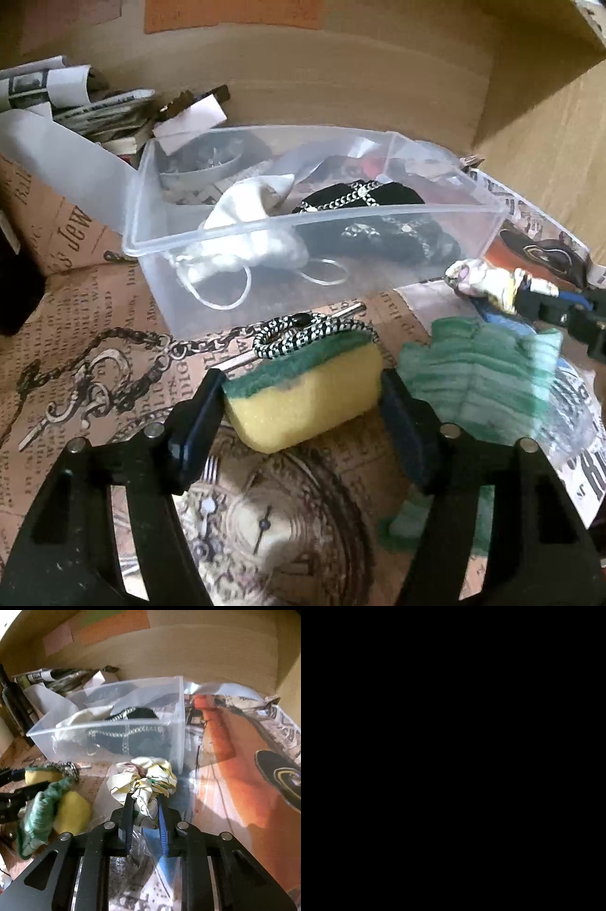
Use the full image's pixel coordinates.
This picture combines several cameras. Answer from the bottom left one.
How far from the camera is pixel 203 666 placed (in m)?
0.273

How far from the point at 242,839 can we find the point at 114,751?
0.175 meters

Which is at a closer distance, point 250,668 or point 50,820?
point 50,820

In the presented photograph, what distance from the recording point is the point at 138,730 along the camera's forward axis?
0.141m

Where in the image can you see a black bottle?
[12,698]

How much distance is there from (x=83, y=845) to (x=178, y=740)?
0.397 ft

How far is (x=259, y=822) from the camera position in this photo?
10.3 centimetres

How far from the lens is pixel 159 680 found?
238 mm

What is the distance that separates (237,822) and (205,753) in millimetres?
107

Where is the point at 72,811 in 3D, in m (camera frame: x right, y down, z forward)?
(-0.072, 0.048, 0.114)

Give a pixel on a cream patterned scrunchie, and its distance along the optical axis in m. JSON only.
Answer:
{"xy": [145, 778], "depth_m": 0.124}

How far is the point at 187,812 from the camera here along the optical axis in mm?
134

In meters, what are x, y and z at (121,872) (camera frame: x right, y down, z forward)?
(-0.025, 0.099, 0.096)

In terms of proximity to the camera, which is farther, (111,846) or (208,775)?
(208,775)

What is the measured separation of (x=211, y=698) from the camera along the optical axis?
32.2 cm

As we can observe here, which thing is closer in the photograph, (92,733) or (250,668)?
(92,733)

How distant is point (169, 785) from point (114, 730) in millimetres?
80

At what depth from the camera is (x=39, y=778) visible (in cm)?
15.2

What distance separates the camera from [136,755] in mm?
174
